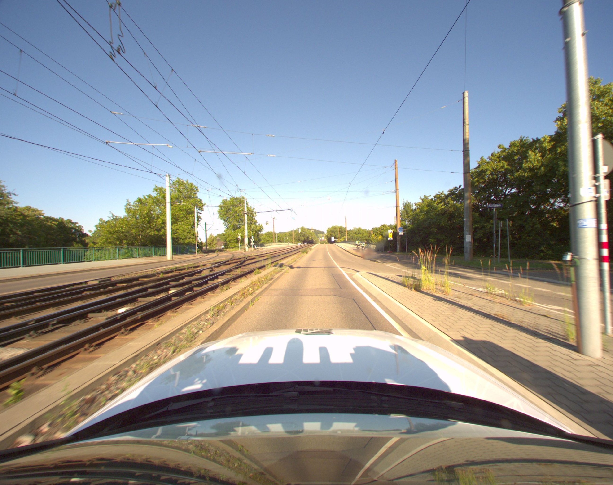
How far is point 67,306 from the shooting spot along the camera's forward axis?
593 cm

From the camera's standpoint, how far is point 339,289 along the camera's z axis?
7.69m

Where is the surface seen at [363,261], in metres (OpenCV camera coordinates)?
(4.38, 1.69, 19.12)

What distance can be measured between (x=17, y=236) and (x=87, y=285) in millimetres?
36379

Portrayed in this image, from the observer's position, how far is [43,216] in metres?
53.8

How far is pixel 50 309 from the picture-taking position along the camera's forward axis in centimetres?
558

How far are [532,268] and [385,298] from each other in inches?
455

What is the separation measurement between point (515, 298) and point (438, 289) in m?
1.66

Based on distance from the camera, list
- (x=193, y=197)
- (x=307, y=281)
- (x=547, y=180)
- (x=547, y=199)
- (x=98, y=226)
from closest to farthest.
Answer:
(x=307, y=281) < (x=547, y=180) < (x=547, y=199) < (x=98, y=226) < (x=193, y=197)

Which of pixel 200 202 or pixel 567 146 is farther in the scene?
pixel 200 202

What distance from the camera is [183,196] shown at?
47.4 metres

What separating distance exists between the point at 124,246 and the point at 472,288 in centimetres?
3596

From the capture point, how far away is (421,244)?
2564 cm

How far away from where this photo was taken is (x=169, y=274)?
40.9ft

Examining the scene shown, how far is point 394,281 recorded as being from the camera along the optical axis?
8.09 meters

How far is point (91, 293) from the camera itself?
21.9 feet

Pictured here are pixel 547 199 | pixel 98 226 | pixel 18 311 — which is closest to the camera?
pixel 18 311

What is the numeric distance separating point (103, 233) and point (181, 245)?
13802 mm

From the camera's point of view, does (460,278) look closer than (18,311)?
No

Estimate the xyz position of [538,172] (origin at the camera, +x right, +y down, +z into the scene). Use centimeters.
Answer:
(1549, -461, 1558)

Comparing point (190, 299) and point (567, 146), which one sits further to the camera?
point (190, 299)

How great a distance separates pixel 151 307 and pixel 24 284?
9.31 meters

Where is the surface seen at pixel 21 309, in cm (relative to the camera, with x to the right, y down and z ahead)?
(-703, 164, 558)
